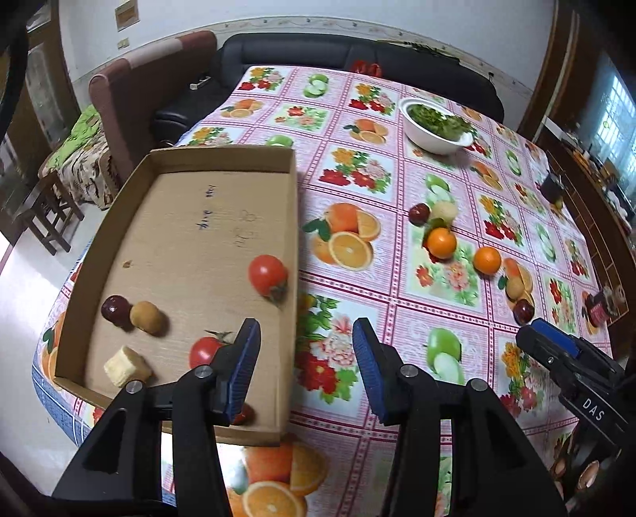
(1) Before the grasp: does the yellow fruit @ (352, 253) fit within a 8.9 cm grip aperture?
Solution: yes
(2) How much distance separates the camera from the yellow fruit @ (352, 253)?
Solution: Maybe 24.5 cm.
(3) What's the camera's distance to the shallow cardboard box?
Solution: It's roughly 25.3 cm from the lens.
